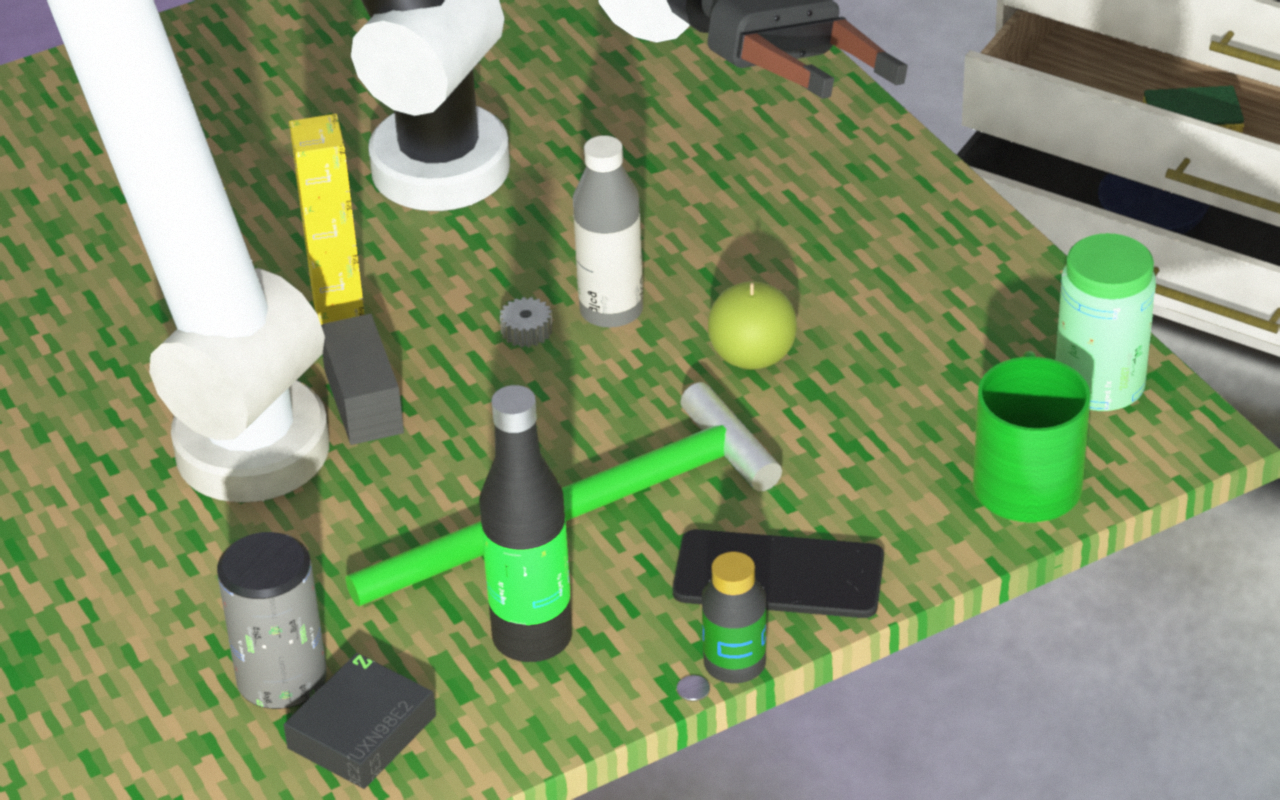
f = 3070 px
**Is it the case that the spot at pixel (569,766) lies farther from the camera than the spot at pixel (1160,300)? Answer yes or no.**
No.

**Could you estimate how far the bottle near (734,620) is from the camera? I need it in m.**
2.18 meters or so.

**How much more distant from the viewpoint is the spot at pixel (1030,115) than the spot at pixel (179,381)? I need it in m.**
Approximately 1.04 meters.

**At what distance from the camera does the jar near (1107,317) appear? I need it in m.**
I'd say 2.36 meters.

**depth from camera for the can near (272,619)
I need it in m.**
I'd say 2.15 meters.

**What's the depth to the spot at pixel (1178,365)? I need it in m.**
The depth is 2.47 meters.

